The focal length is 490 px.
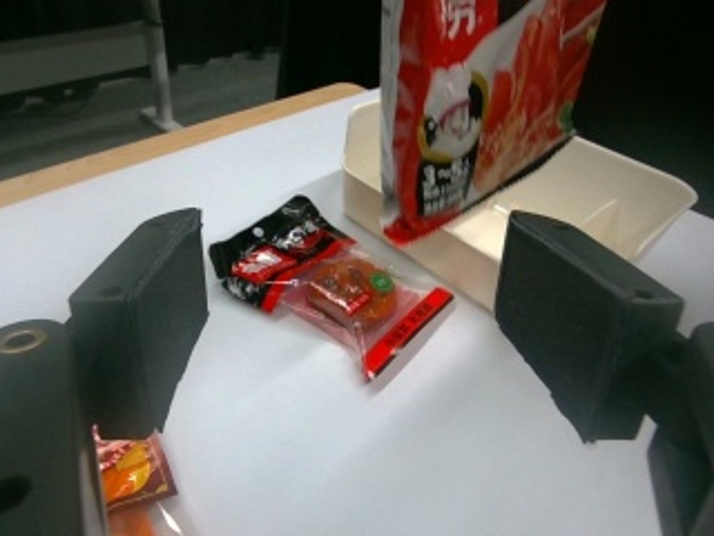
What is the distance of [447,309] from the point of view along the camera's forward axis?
363mm

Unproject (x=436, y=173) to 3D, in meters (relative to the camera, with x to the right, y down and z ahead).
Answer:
(0.038, -0.046, 0.238)

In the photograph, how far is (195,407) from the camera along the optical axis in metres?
0.271

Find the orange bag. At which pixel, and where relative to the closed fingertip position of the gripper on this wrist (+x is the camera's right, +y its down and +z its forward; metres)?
(130, 474), offset (-0.106, 0.104, 0.117)

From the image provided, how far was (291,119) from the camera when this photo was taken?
57.6cm

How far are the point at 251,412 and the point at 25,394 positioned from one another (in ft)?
0.743

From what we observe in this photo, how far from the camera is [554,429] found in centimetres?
29.6

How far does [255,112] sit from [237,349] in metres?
0.394

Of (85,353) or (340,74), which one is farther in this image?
(340,74)

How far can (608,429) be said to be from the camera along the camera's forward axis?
0.275ft

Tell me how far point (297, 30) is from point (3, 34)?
1.100 m

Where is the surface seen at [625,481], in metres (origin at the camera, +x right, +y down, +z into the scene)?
(0.148, 0.118, 0.277)

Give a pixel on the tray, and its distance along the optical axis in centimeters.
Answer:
[630,190], 38.7 centimeters

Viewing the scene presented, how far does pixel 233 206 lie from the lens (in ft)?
1.393

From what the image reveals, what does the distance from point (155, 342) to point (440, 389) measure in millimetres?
251

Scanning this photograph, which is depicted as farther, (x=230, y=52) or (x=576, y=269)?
(x=230, y=52)

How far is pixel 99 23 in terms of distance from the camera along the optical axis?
6.261 feet

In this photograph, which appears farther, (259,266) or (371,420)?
(259,266)

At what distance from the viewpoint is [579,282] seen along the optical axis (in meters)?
0.084
